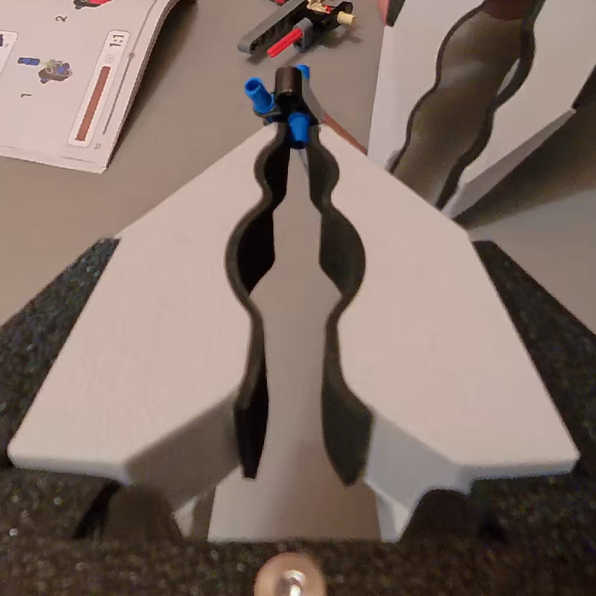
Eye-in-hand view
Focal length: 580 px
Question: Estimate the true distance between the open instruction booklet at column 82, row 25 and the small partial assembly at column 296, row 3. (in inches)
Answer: Just about 4.2 inches.

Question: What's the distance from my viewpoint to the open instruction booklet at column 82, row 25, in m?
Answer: Approximately 0.266 meters.

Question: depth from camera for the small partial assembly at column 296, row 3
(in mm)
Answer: It's roughly 279 millimeters from the lens.

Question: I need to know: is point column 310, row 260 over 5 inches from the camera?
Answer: Yes.

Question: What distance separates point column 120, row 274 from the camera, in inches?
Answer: Its depth is about 3.6 inches.

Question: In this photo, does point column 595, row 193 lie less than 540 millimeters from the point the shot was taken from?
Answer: Yes.

